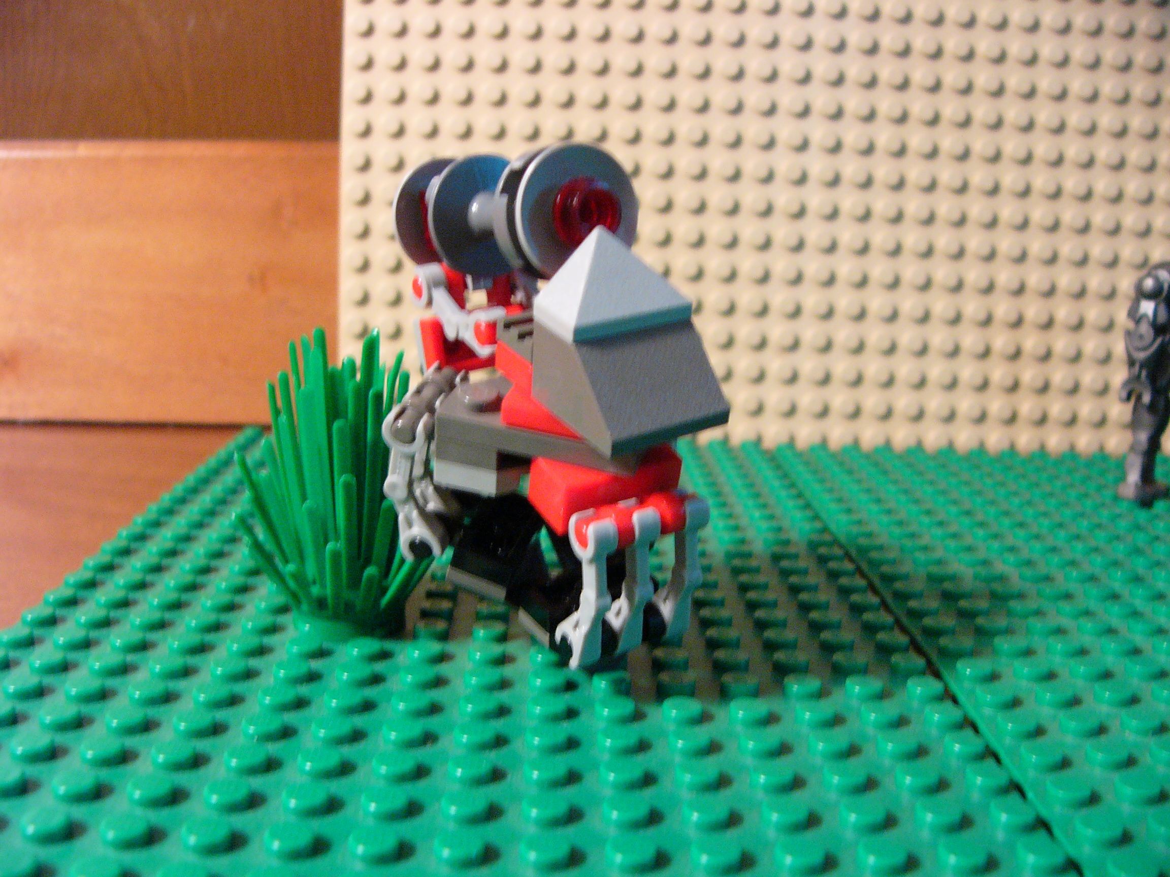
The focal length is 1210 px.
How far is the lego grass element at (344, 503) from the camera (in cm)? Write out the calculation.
Edges: (315, 330), (349, 636)
Actual size ≈ 4.2 cm
Size in pixels = √((349 − 315)² + (636 − 330)²) = 308 px
Depth = focal length × actual size / size in pixels = 1210 × 4.2 / 308 = 16.5 cm
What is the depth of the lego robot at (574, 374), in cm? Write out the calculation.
Edges: (601, 149), (571, 666)
Actual size ≈ 7.2 cm
Size in pixels = √((601 − 571)² + (666 − 149)²) = 518 px
Depth = focal length × actual size / size in pixels = 1210 × 7.2 / 518 = 16.8 cm
